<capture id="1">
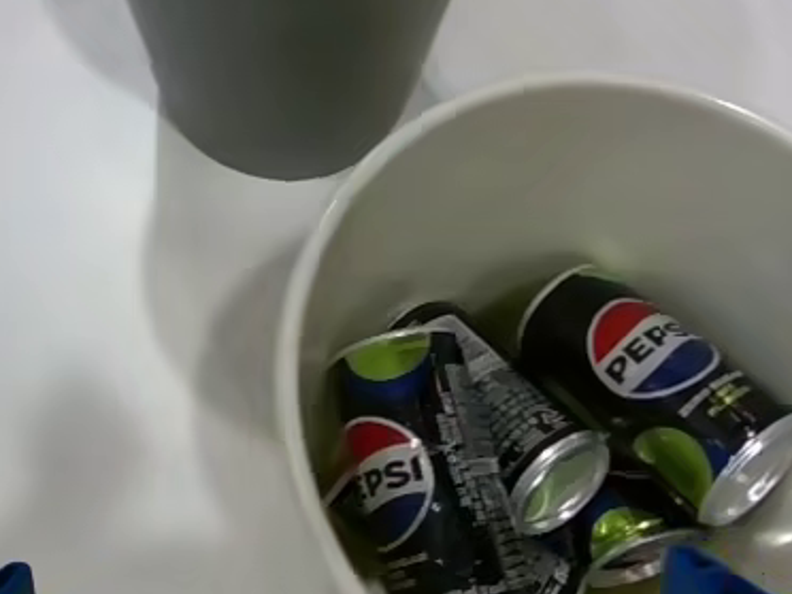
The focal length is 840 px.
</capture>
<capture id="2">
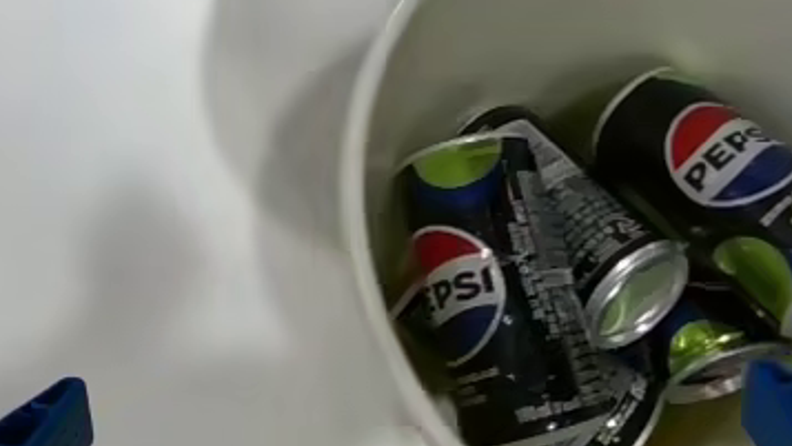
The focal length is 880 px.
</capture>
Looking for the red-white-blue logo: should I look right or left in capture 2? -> Right
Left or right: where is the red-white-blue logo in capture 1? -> Right
